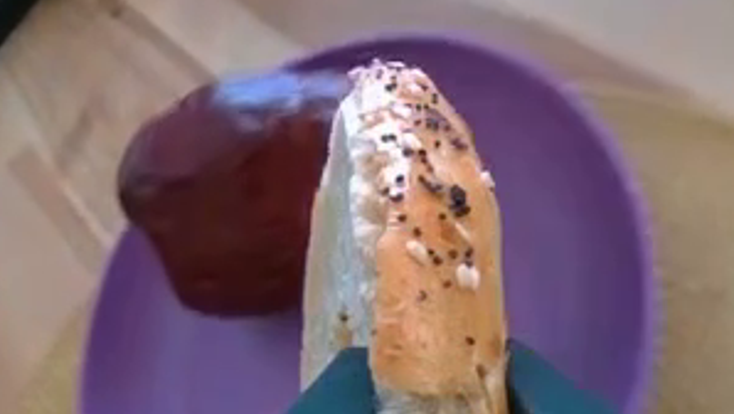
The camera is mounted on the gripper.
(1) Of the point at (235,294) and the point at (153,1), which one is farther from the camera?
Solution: the point at (153,1)
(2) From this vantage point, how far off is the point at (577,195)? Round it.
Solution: 23 cm
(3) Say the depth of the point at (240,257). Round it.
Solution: 23 cm
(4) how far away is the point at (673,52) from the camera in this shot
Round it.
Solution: 25 cm
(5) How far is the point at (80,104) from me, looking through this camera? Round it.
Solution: 40 cm
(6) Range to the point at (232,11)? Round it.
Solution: 37 cm
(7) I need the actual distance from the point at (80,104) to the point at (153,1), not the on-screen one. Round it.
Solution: 6 cm
